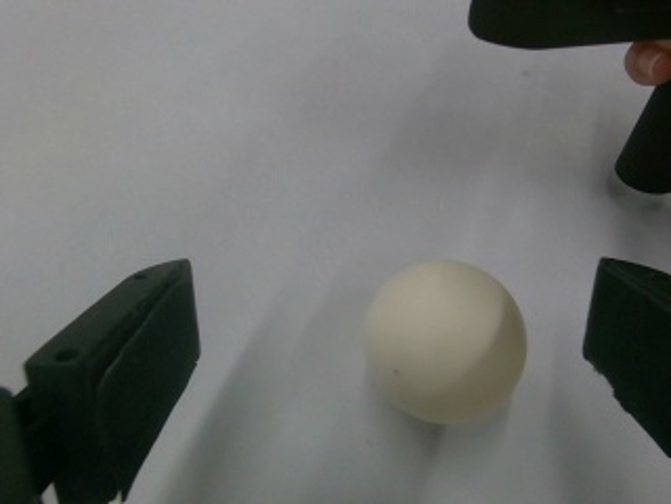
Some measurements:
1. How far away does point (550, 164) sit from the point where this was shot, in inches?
7.9 inches, roughly.
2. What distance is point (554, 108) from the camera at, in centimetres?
Roughly 22.6 centimetres.
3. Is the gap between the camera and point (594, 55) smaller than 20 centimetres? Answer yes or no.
No.
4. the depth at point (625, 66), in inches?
Approximately 6.1 inches.
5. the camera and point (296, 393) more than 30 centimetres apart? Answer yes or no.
No.
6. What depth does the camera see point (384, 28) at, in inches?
It's about 9.9 inches away.
